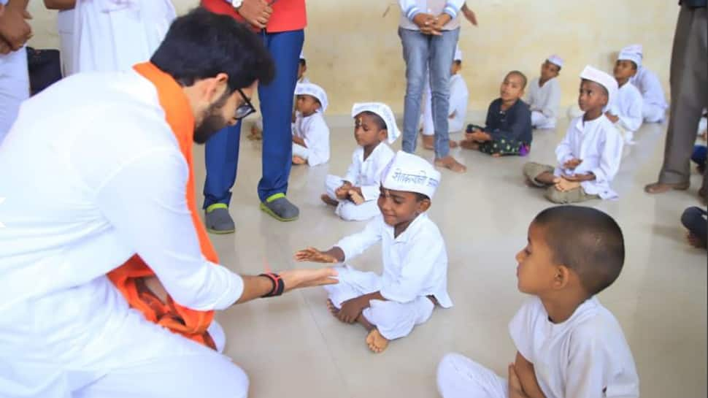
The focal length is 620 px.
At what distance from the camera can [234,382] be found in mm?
1780

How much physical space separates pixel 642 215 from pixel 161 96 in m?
2.86

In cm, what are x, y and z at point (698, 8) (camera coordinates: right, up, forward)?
(190, 105, 340)

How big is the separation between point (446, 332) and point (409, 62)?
2259 mm

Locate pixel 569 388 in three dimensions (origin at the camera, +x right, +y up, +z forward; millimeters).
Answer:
(535, -469, 1531)

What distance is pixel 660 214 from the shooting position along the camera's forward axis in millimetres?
3432

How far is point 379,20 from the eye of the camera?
5379 mm

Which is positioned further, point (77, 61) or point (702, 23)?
point (702, 23)

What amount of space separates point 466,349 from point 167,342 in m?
1.04

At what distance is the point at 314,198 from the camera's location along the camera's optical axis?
366cm

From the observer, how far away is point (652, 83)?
226 inches

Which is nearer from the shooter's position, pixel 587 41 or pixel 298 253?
pixel 298 253

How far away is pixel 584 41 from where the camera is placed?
20.1 ft

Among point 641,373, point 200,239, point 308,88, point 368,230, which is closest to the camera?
point 200,239

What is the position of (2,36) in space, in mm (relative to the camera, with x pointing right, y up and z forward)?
(-1255, 578, 2205)

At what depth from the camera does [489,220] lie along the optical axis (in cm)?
333

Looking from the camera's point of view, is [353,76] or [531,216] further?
[353,76]

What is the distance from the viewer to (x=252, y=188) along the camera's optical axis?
12.4 feet

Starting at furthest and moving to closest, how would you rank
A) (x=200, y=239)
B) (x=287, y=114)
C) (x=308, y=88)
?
(x=308, y=88)
(x=287, y=114)
(x=200, y=239)

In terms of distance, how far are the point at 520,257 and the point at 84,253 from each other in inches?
43.6

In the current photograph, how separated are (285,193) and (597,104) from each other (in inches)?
74.0

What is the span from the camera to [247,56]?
1.51 metres

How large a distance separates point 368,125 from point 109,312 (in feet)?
6.44
